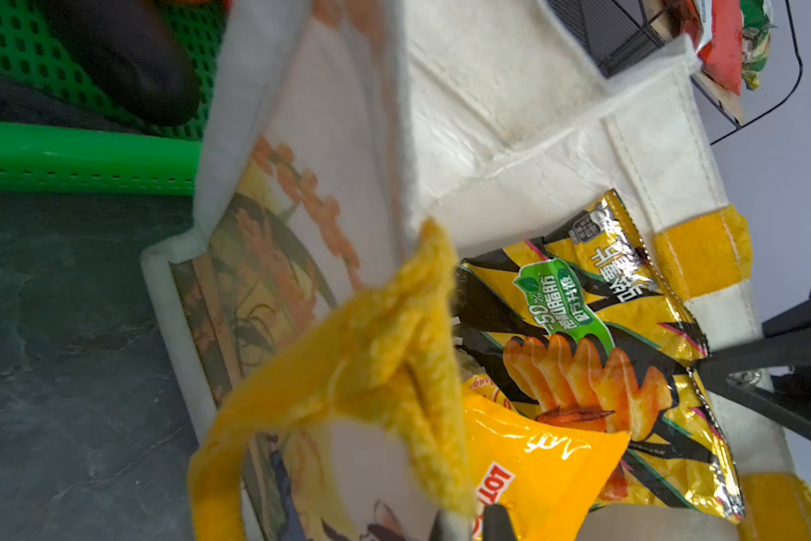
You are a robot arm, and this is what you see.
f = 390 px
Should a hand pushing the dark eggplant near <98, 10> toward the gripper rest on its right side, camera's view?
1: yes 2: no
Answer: 2: no
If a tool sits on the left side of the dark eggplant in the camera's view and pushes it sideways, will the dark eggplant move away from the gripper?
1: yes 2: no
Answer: 2: no
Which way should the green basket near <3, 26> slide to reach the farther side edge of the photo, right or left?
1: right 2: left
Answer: 1: right
